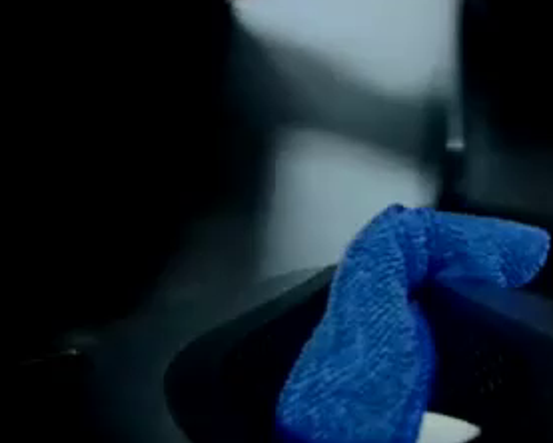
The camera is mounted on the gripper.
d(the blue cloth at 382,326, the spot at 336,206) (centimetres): 9.9
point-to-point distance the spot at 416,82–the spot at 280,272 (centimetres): 15.7
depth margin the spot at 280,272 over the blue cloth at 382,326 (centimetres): 8.9
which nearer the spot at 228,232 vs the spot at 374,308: spot at 374,308
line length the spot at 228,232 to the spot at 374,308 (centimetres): 11.9
